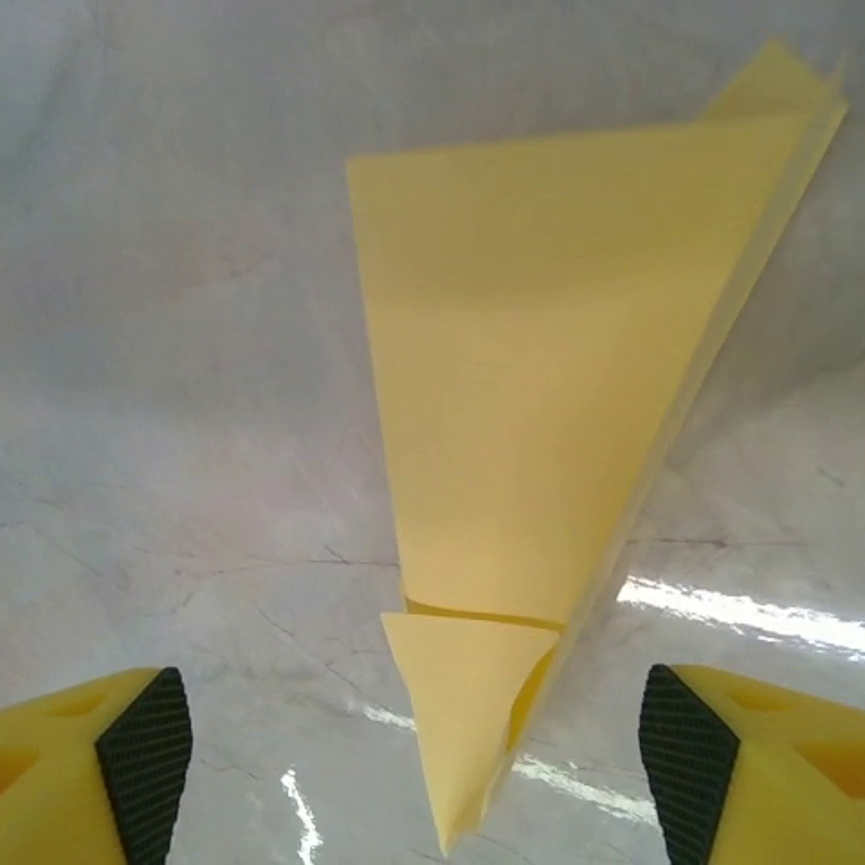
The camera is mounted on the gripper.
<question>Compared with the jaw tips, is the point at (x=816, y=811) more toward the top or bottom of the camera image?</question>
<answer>Bottom</answer>
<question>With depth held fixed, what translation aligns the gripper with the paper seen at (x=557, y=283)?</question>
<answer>Right 27 millimetres, then up 40 millimetres</answer>
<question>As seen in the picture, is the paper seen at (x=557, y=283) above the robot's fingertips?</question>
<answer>Yes</answer>
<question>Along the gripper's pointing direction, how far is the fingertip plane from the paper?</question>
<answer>~61 millimetres</answer>
